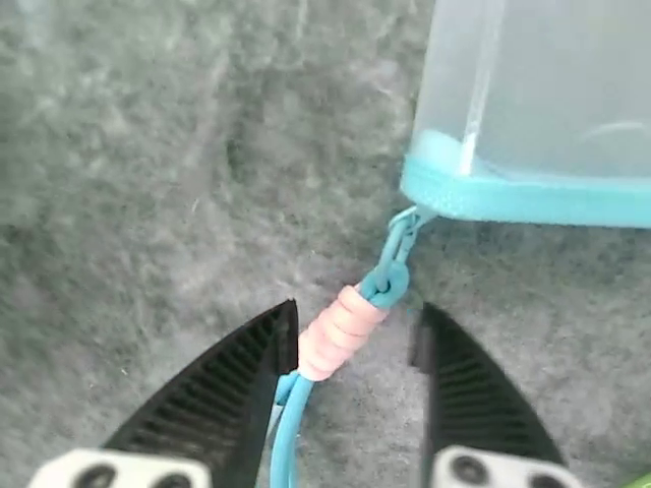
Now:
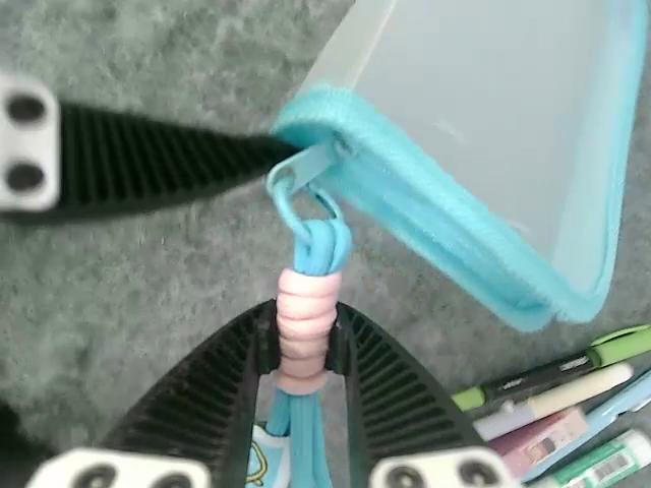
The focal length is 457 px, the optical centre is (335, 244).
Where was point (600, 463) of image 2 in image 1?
out of view
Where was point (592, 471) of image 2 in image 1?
out of view
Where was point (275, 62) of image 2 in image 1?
[168, 25]
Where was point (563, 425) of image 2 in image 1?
out of view
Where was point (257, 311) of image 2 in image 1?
on the gripper
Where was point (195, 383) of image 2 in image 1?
on the gripper
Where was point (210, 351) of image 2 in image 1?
on the gripper
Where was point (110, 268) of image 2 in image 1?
[75, 422]
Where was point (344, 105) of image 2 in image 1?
moved
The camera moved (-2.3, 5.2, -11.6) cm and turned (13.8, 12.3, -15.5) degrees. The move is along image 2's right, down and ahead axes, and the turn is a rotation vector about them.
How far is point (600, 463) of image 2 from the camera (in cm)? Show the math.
In image 1: out of view, so can't triangulate
Depth: about 27.4 cm
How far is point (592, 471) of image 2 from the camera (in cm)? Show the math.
In image 1: out of view, so can't triangulate
Depth: about 27.3 cm
